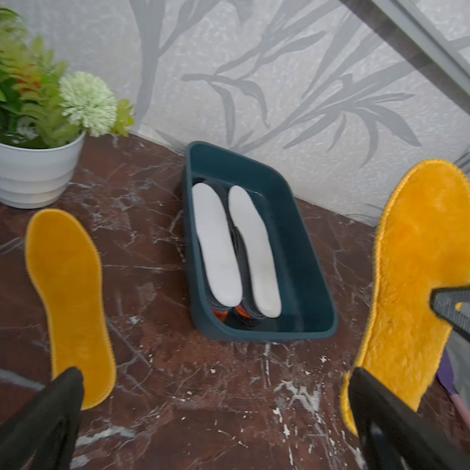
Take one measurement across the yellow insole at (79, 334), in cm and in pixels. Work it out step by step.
True span ≈ 23.8 cm
Edges: (50, 209), (96, 404)
Span in the image = √((96 − 50)² + (404 − 209)²) = 200 px
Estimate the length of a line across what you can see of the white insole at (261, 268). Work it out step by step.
True span ≈ 23.3 cm
Edges: (239, 186), (274, 317)
Span in the image = √((274 − 239)² + (317 − 186)²) = 136 px
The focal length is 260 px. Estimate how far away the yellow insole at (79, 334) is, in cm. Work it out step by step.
Depth = focal length × true span / span in the image = 260 × 23.8 / 200 = 30.9 cm
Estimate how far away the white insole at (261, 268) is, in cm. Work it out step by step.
Depth = focal length × true span / span in the image = 260 × 23.3 / 136 = 44.5 cm
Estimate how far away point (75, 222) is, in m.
0.369
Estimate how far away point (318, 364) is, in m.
0.446
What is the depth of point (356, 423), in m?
0.090
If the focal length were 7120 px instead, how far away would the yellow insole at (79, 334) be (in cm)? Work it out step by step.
Depth = focal length × true span / span in the image = 7120 × 23.8 / 200 = 847.3 cm
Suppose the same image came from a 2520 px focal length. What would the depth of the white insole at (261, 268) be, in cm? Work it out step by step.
Depth = focal length × true span / span in the image = 2520 × 23.3 / 136 = 431.7 cm
